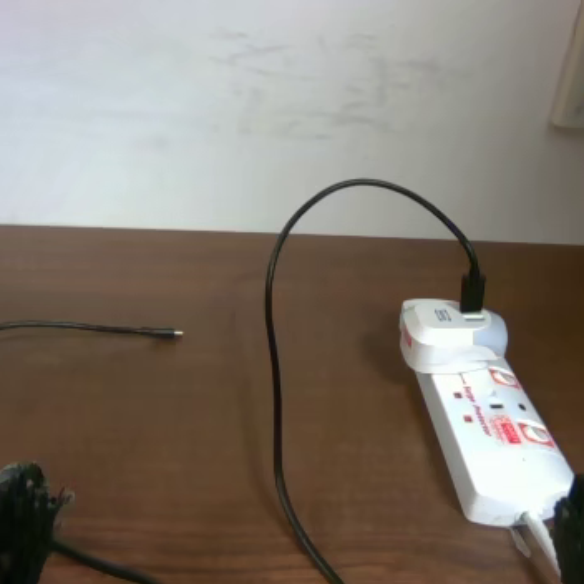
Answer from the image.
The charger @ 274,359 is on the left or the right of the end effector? Left.
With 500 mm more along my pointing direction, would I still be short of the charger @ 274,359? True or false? False.
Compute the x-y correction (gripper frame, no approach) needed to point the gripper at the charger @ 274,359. Left 28 mm; down 134 mm.
